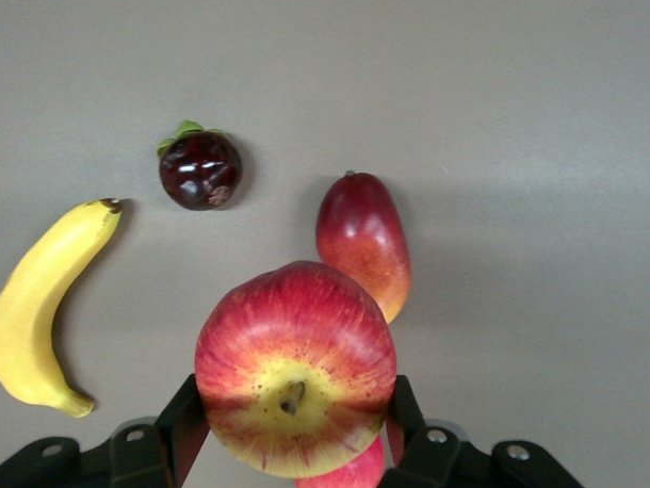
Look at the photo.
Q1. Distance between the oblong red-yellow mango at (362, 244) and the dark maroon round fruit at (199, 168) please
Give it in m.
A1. Around 0.127 metres

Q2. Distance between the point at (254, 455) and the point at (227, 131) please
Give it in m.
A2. Around 0.265 metres

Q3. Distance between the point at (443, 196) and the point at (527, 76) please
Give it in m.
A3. Around 0.117 metres

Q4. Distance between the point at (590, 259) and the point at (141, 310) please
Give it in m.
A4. Around 0.390 metres

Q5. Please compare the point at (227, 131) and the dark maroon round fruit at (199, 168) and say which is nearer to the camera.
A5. The dark maroon round fruit at (199, 168)

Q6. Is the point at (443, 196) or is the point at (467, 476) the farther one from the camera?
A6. The point at (443, 196)

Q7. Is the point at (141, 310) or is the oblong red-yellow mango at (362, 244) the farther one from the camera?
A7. The point at (141, 310)

